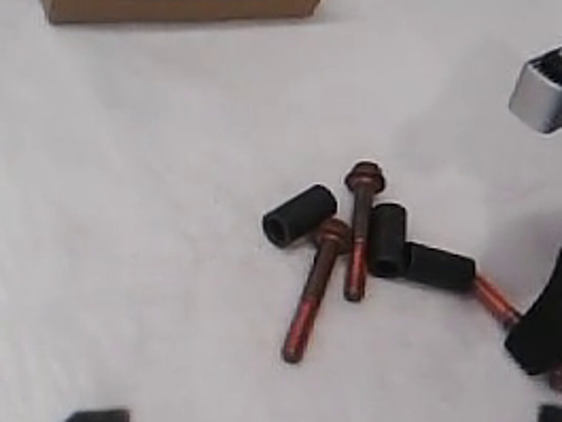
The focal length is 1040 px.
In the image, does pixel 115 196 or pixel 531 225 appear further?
pixel 531 225

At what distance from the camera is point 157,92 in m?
0.50

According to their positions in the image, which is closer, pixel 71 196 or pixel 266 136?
pixel 71 196

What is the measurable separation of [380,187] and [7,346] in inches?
7.40

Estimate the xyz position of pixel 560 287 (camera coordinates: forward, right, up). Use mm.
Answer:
(432, 116, -32)

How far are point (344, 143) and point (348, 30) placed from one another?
0.08 meters

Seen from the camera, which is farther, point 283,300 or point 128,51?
point 128,51

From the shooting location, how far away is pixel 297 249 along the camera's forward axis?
476 mm

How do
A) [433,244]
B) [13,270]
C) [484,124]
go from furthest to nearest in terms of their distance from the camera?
[484,124], [433,244], [13,270]

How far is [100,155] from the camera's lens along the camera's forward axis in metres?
0.47

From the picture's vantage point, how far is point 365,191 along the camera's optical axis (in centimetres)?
49.4

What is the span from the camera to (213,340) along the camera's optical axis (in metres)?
0.43

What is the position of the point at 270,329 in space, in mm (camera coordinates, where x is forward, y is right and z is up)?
(447, -4, -51)

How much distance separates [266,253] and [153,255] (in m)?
0.05

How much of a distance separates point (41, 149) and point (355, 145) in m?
0.15

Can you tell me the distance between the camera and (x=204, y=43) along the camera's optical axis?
533 millimetres

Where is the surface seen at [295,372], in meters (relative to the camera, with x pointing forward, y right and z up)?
(0.439, 0.006, -0.068)

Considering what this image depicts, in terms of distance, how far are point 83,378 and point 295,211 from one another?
121 millimetres

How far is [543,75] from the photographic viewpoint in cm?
37.9

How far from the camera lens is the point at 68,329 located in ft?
1.37

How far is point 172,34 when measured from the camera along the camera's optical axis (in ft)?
1.73

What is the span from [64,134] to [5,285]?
8.3 cm

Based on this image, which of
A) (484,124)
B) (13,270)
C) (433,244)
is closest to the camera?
(13,270)
